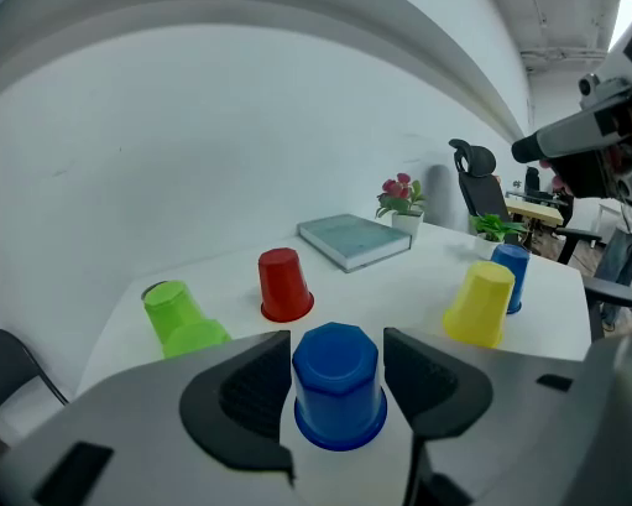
Work out how far the upside-down blue cup near <337, 384> is from the camera's viewpoint.
[A] 0.135 m
[B] 0.074 m
[C] 0.247 m
[D] 0.041 m
-> [B]
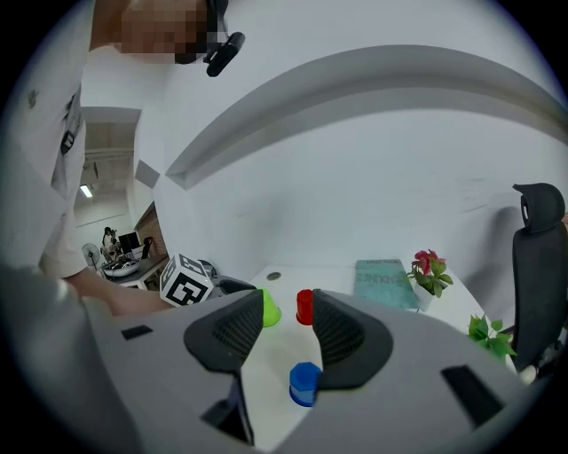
Work out how far pixel <206, 256> is from the camera's viewpoint.
[A] 1.007 m
[B] 0.518 m
[C] 0.267 m
-> [A]
